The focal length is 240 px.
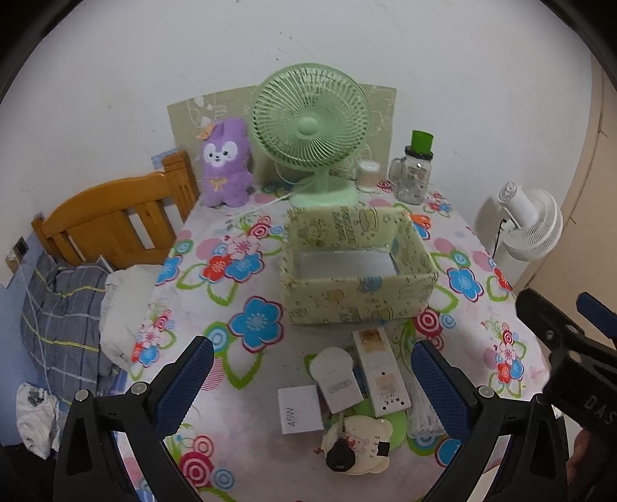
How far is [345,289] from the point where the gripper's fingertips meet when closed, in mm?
140

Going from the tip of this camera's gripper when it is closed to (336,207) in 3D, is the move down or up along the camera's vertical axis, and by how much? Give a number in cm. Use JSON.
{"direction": "up", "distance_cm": 13.3}

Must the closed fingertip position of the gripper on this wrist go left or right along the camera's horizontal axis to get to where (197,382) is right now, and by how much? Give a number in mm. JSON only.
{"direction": "left", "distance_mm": 50}

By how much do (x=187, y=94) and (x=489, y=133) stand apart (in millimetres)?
909

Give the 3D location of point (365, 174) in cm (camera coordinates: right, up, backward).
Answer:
(13.8, 24.4, -56.3)

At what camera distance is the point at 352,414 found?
237 mm

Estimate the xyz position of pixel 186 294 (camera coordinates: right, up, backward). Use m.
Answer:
(-0.221, -0.044, -0.375)

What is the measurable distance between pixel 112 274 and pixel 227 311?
1.625ft

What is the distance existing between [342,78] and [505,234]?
741mm

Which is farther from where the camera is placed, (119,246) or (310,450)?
(119,246)

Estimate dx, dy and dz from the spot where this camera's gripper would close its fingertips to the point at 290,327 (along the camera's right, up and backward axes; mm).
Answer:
(-30, -47, -203)

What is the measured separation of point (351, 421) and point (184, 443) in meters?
0.214

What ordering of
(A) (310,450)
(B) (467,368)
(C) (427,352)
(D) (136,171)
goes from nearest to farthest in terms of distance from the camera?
(C) (427,352)
(A) (310,450)
(B) (467,368)
(D) (136,171)

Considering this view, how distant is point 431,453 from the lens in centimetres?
19.7

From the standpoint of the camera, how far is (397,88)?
1.483 ft

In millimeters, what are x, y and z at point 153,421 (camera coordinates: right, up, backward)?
(-51, -49, -52)

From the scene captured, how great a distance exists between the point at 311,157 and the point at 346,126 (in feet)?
0.291

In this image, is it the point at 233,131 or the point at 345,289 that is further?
the point at 233,131

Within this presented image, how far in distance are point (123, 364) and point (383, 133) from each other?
0.961m

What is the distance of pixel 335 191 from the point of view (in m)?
0.553

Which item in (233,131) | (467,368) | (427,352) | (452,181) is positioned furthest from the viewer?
(452,181)

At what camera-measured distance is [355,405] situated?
0.804 ft

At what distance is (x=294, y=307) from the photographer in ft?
0.965

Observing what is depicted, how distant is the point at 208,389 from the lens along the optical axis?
0.876 ft

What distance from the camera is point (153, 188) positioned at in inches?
21.80

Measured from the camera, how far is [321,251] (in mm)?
419
